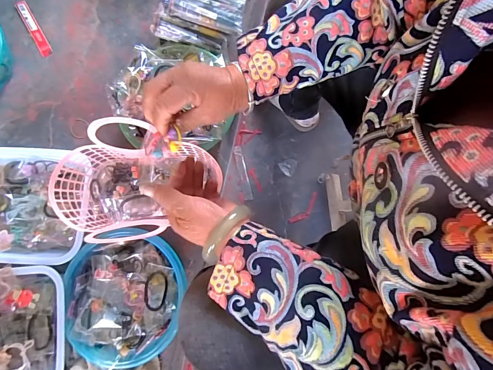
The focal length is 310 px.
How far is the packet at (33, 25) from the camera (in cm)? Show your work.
Opposite edges: (18, 1), (48, 55)
Physical size: about 15.1 cm
Size in the image = sqrt((48 - 18)^2 + (55 - 1)^2) = 62 px
Depth = focal length * physical size / size in the image = 310 * 15.1 / 62 = 75.5 cm
